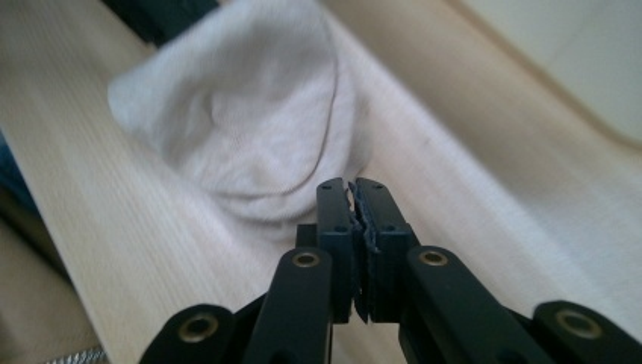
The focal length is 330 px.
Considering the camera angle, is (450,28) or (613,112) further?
(450,28)

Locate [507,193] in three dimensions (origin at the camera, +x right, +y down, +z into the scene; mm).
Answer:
(74, 5, 129)

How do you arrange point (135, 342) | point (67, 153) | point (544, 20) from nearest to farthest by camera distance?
point (544, 20) → point (135, 342) → point (67, 153)

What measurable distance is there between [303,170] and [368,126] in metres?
0.048

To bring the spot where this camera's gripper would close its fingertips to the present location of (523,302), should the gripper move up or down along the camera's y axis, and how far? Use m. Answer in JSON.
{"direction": "down", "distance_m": 0.037}

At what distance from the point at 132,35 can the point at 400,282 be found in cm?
18.7

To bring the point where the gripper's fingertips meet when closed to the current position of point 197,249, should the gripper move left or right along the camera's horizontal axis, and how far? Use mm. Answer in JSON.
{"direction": "left", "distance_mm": 62}

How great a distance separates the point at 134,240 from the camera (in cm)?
14.6

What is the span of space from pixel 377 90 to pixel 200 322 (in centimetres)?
12.3

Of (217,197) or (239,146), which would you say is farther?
(217,197)

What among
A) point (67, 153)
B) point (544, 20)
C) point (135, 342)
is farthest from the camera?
point (67, 153)

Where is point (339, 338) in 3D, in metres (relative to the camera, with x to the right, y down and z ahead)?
(0.007, 0.059, 0.124)

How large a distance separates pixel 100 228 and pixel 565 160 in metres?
0.201

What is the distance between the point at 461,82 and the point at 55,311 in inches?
8.47

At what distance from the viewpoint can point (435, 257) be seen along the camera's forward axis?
0.189ft

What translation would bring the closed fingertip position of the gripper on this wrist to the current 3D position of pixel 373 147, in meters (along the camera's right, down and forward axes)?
(0.014, -0.021, 0.028)

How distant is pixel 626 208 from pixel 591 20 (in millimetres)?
70

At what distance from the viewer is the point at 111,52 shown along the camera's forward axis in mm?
173

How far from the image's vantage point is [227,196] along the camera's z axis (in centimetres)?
12.6

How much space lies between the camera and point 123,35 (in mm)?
174

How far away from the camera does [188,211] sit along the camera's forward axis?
146 millimetres

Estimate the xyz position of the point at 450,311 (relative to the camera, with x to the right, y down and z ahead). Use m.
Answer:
(0.018, 0.018, 0.046)

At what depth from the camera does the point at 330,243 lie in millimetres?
62

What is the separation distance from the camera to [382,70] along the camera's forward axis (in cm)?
14.8

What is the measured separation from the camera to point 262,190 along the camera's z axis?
0.365 feet

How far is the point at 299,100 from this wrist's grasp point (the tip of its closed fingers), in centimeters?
3.8
